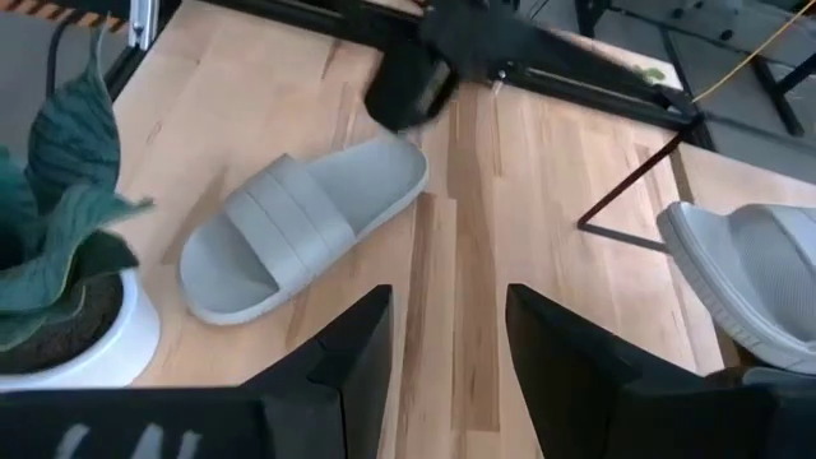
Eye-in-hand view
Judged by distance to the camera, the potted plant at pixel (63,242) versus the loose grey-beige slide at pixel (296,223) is closer.
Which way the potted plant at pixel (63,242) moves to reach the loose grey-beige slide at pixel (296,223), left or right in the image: right.
